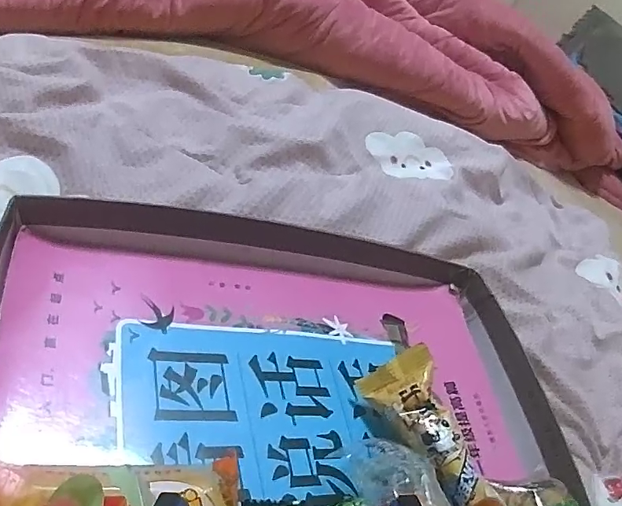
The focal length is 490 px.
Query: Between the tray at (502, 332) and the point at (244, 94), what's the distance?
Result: roughly 299 mm
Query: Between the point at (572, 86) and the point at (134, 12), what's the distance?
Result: roughly 830 mm
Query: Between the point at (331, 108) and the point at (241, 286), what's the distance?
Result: roughly 268 mm
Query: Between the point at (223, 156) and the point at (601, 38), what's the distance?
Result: roughly 2058 mm
